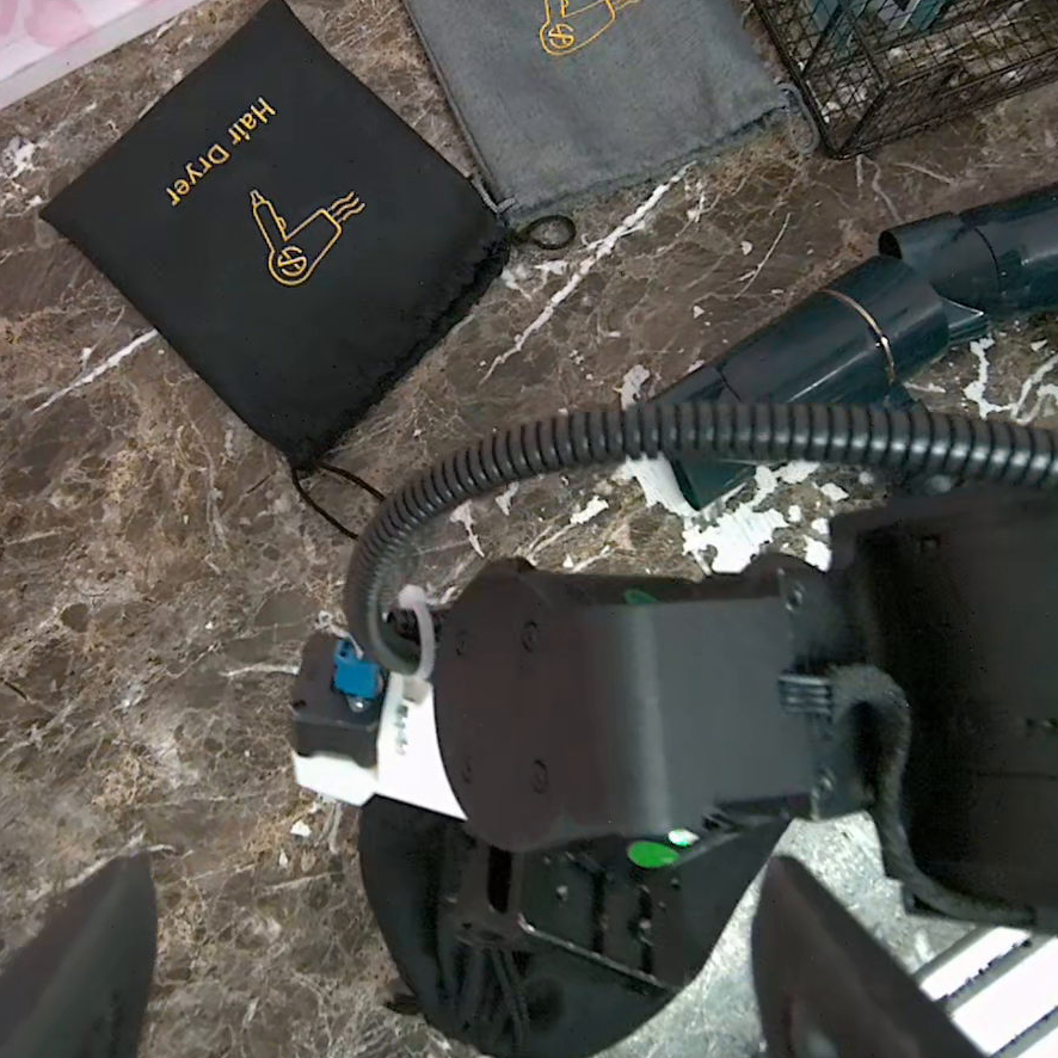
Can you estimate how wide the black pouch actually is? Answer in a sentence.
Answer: I'd estimate 24.0 cm.
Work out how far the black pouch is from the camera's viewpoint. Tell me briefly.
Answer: 51.5 cm or so.
